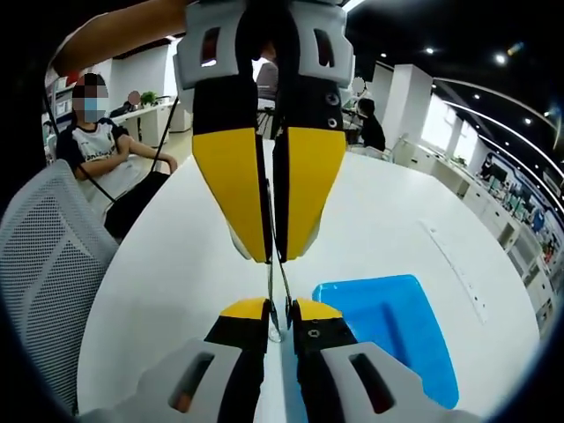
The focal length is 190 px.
- Find the depth of the surface at (415, 327). [cm]
- Approximately 13.0 cm
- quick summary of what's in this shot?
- A wide-angle view of grippers with yellow and black fingers over a white table with a blue bin, in an office with people seated in the background.
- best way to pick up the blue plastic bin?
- Grip it by the rim and keep it level.
- what depth is the surface at (161, 248) at
[cm]
- Approximately 20.1 cm
- Of the surface at (411, 123) and the container at (388, 331), which one is farther from the camera?
- The surface at (411, 123)
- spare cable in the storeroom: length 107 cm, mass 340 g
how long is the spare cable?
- The spare cable is 107 cm long.
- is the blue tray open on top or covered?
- The blue tray is open on top.
